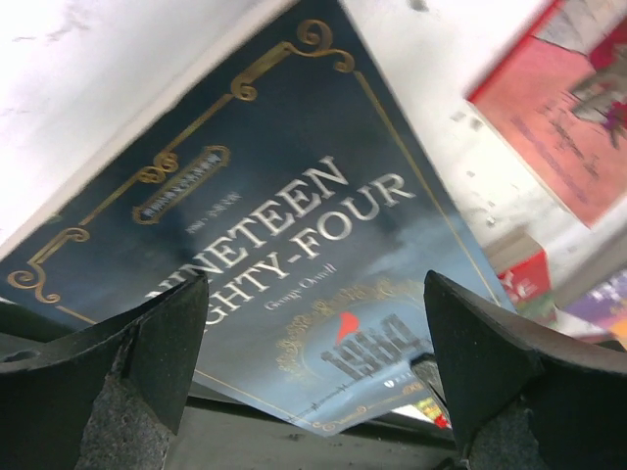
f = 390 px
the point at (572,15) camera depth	15 cm
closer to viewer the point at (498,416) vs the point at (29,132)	the point at (498,416)
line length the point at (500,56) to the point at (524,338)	12 cm
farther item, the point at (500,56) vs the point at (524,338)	the point at (500,56)
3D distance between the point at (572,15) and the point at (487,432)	16 cm
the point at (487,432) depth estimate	9 cm
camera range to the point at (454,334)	12 cm
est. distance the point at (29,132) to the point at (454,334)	14 cm
